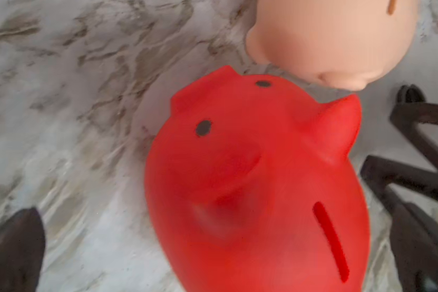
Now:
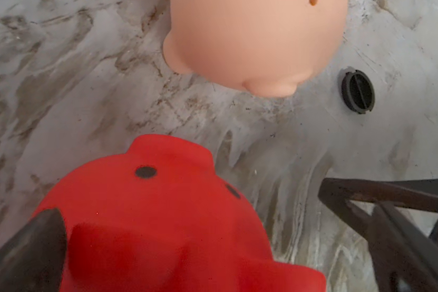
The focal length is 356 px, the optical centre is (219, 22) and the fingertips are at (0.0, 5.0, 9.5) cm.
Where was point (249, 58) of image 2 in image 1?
[328, 53]
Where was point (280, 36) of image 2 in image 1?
[358, 38]
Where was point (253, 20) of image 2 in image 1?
[337, 22]
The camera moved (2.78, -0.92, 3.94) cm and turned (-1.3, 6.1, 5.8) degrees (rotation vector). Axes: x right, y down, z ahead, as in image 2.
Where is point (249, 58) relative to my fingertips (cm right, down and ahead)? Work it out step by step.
Same point in image 1: (328, 53)
Lens distortion: small
Without the rotation = (328, 53) rotated by (1.3, -6.1, -5.8) degrees = (290, 35)
Parallax in x = 290 - 249 = 41 px
Pixels from centre = 290 - 219 = 71 px
Depth = (focal length × move right - pixels from centre × move ahead) / parallax = (356 × 2.78 - 71 × 3.94) / 41 = (989.68 - 279.74) / 41 = 709.94 / 41 = 17.3 cm
Right of the camera ≈ 1.5 cm
Down from the camera ≈ 1.6 cm
Offset = (right, down, depth) - fingertips = (1.5, 1.6, 17.3) - (0.0, 5.0, 9.5) = (1.5, -3.4, 7.8) cm
Would closing now pinch that exact spot? no
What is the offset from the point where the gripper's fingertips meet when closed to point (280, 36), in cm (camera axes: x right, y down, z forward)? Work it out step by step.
Same point in image 1: (358, 38)
Lens distortion: small
Without the rotation = (358, 38) rotated by (1.3, -6.1, -5.8) degrees = (316, 18)
Parallax in x = 316 - 280 = 36 px
Pixels from centre = 316 - 219 = 97 px
Depth = (focal length × move right - pixels from centre × move ahead) / parallax = (356 × 2.78 - 97 × 3.94) / 36 = (989.68 - 382.18) / 36 = 607.5 / 36 = 16.9 cm
Right of the camera = (x - centre x) × depth / focal length = (280 - 219) × 16.9 / 356 = 2.9 cm
Down from the camera = (y - centre y) × depth / focal length = (36 - 22) × 16.9 / 356 = 0.7 cm
Offset = (right, down, depth) - fingertips = (2.9, 0.7, 16.9) - (0.0, 5.0, 9.5) = (2.9, -4.3, 7.4) cm
Would closing now pinch that exact spot? no
